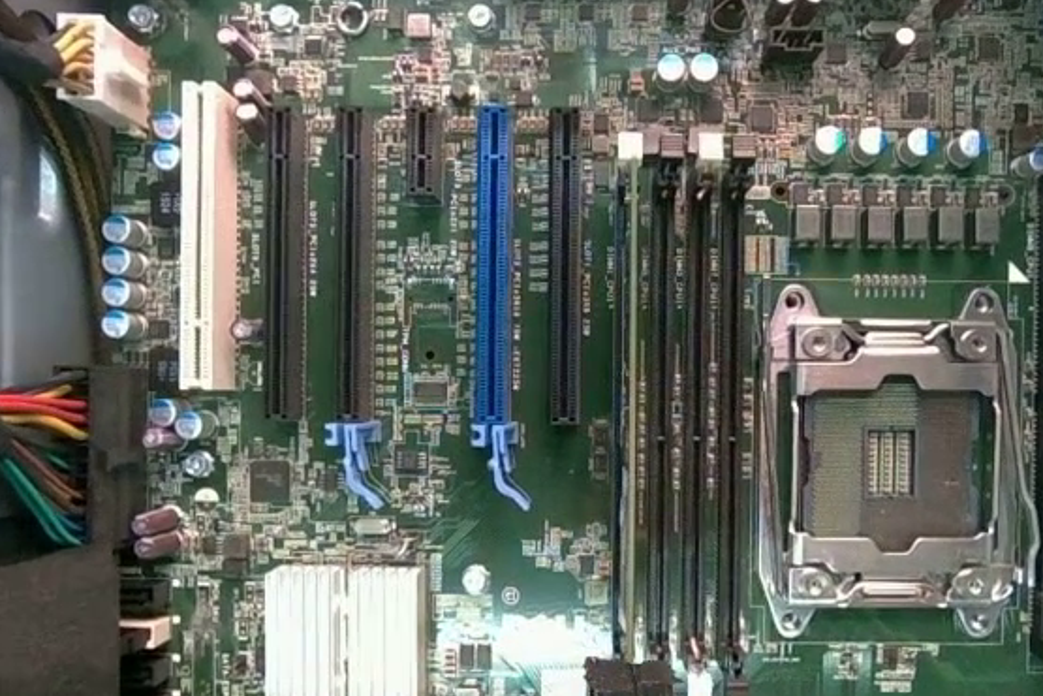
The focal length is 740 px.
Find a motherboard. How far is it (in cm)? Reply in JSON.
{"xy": [654, 311], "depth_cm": 21.9}
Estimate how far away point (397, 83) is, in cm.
22.0
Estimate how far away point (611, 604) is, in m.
0.221
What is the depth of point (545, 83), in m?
0.220
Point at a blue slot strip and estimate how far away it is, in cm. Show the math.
Position in the image: (495, 429)
Edges: (481, 106), (502, 493)
Apparent size = √((502 − 481)² + (493 − 106)²) = 388 px
Actual size ≈ 10.9 cm
Distance from the camera = focal length × actual size ÷ apparent size = 740 × 10.9 ÷ 388 = 20.8 cm
